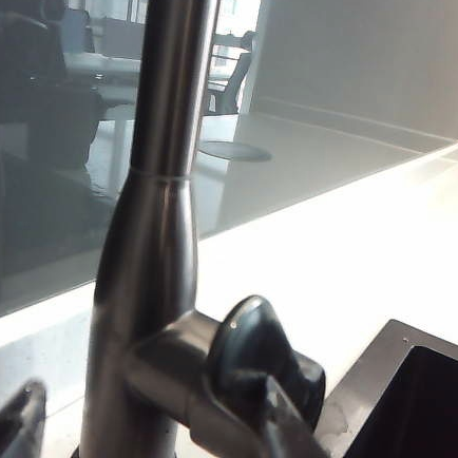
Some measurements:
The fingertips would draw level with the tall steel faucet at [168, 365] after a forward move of 52 mm.
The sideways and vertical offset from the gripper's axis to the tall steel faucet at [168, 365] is 2 mm left and 48 mm down.
